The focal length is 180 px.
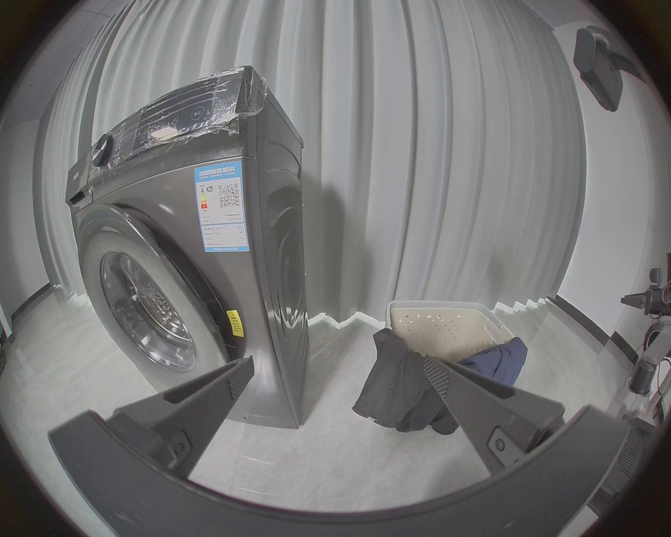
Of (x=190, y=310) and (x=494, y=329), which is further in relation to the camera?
(x=494, y=329)

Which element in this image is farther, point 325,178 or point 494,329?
point 325,178

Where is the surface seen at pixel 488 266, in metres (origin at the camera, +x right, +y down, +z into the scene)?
(0.848, -0.008, 0.818)

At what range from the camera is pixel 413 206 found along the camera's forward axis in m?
0.777

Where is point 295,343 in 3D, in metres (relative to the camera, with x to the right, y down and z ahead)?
(-0.107, 0.206, 0.471)

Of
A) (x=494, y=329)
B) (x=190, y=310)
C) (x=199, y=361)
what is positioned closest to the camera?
(x=190, y=310)

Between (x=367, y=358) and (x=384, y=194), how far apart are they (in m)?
0.721

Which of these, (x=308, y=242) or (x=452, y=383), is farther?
(x=308, y=242)

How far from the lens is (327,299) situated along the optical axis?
913 mm

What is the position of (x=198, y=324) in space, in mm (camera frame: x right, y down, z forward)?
(-191, 80, 212)

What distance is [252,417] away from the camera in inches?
16.50

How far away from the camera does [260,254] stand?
23.4 centimetres

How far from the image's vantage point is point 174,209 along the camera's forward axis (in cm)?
19.0

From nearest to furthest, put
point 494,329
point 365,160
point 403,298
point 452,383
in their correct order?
point 452,383 → point 494,329 → point 365,160 → point 403,298

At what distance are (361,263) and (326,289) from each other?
8.32 inches

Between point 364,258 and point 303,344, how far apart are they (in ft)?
1.610

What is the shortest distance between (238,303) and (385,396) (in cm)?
39.4

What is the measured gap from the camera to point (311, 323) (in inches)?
37.62

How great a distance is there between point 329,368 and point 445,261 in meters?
0.771

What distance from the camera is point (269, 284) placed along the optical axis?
27.2 centimetres

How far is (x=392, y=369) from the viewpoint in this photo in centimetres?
36.1

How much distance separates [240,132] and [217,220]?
10.9 centimetres

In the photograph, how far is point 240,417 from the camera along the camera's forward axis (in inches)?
16.80
